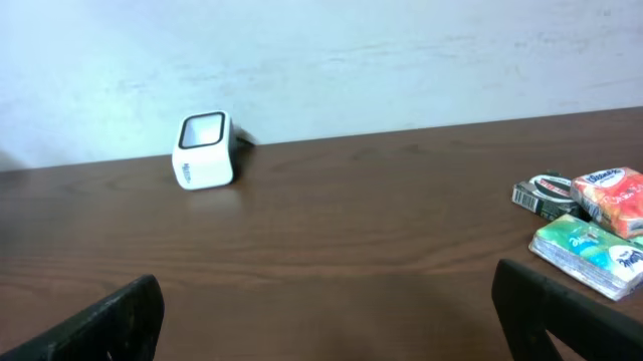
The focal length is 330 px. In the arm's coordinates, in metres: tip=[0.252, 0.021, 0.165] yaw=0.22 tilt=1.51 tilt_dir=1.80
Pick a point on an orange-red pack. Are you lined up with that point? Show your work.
Orange-red pack: pixel (608, 190)
Where the gripper would land if it went straight down: below the picture
Offset right in the picture ≈ 0.263 m
Offset up in the picture ≈ 0.201 m
Picture right, in the arm's axes = (cos(yaw), sin(yaw)) = (cos(0.22), sin(0.22)) = (0.976, 0.218)
Picture up, in the arm's axes = (-sin(yaw), cos(yaw)) = (-0.218, 0.976)
Move = offset right * picture right + offset up * picture up = 0.263 * (0.976, 0.218) + 0.201 * (-0.218, 0.976) = (0.213, 0.254) m
Target = tip + move = (0.252, 0.021) + (0.213, 0.254) = (0.465, 0.275) m
Length of the move = sqrt(0.213^2 + 0.254^2) = 0.331 m
Lined up (within 0.02 m)? 0.331 >= 0.02, so no
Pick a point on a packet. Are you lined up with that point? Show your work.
Packet: pixel (597, 257)
Where the gripper would land if it went straight down: below the picture
Offset right in the picture ≈ 0.214 m
Offset up in the picture ≈ 0.140 m
Picture right, in the arm's axes = (cos(yaw), sin(yaw)) = (cos(0.22), sin(0.22)) = (0.976, 0.218)
Picture up, in the arm's axes = (-sin(yaw), cos(yaw)) = (-0.218, 0.976)
Move = offset right * picture right + offset up * picture up = 0.214 * (0.976, 0.218) + 0.140 * (-0.218, 0.976) = (0.178, 0.183) m
Target = tip + move = (0.252, 0.021) + (0.178, 0.183) = (0.430, 0.204) m
Length of the move = sqrt(0.178^2 + 0.183^2) = 0.255 m
Lined up (within 0.02 m)? 0.255 >= 0.02, so no
